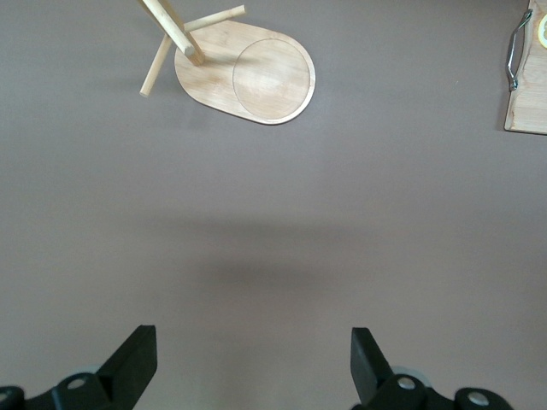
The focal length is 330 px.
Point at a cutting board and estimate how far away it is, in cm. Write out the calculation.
Pixel: (526, 111)
Edge pixels: (526, 26), (526, 131)
Size in pixels = 131 - 26 = 105 px
Real size ≈ 15.8 cm
Distance from the camera = focal length · real size / size in pixels = 330 · 15.8 / 105 = 49.7 cm
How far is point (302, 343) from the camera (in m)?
0.596
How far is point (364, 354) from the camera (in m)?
0.126
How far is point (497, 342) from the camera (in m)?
0.600
